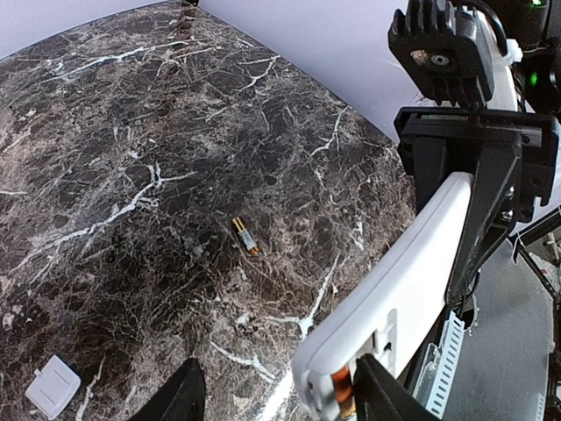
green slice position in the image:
Green slice not visible
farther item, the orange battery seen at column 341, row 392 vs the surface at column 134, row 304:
The surface at column 134, row 304
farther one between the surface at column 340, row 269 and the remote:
The surface at column 340, row 269
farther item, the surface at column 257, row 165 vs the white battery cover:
The surface at column 257, row 165
